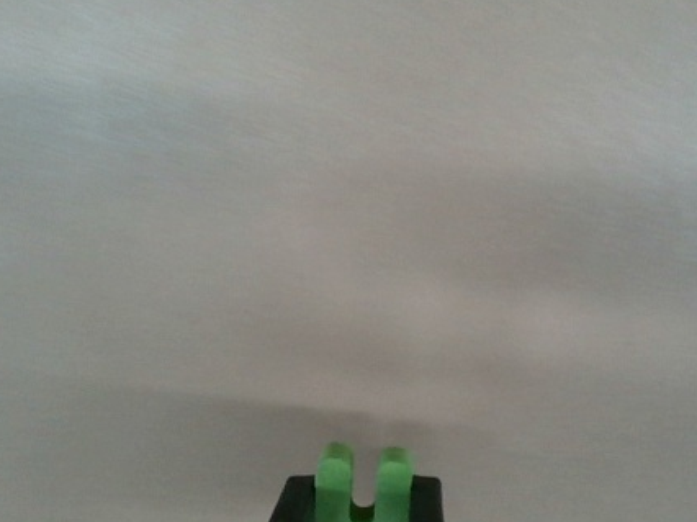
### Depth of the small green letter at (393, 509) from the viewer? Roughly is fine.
Around 15 cm

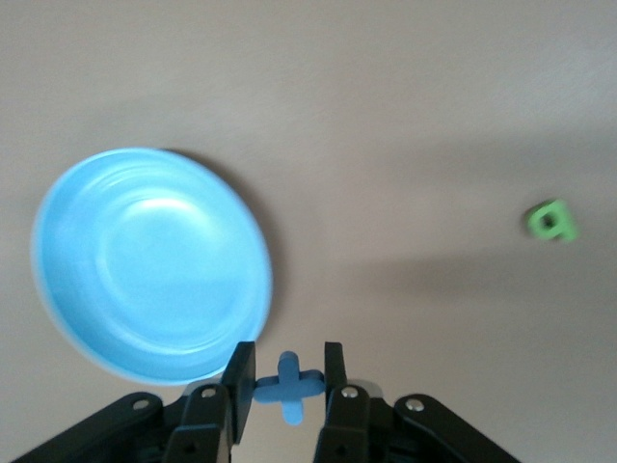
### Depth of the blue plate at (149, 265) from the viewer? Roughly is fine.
Around 32 cm

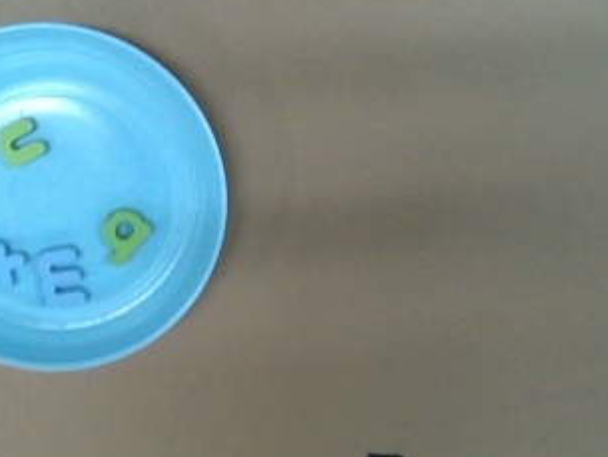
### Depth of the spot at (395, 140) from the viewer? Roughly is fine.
Around 47 cm

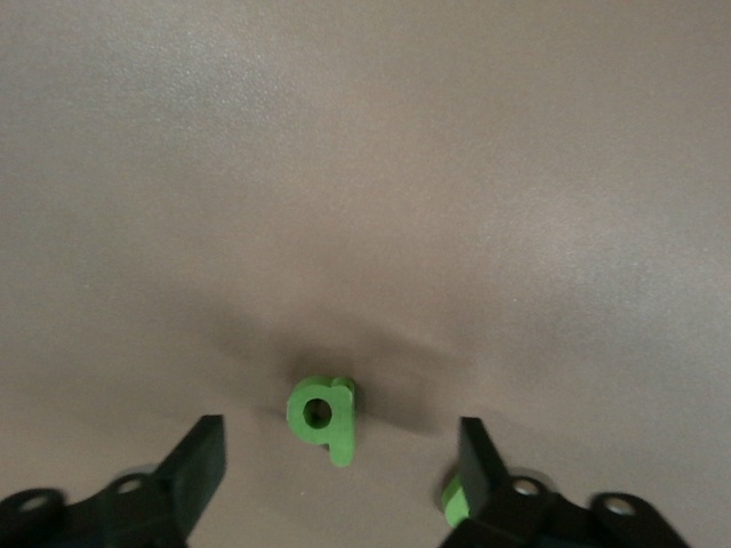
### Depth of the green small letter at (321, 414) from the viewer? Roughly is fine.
Around 17 cm

